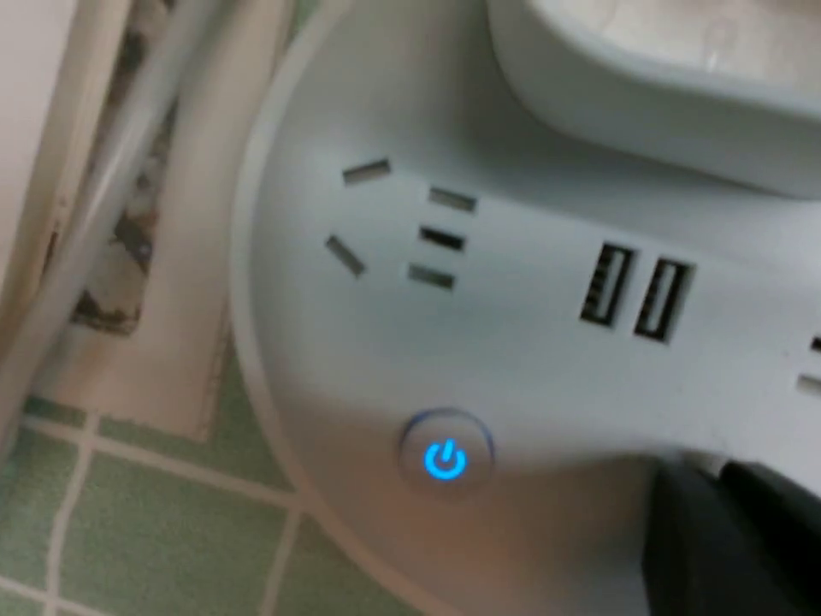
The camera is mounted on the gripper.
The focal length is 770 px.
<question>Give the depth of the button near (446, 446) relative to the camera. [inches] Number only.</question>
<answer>5.0</answer>
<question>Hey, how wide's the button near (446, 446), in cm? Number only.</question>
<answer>1.6</answer>
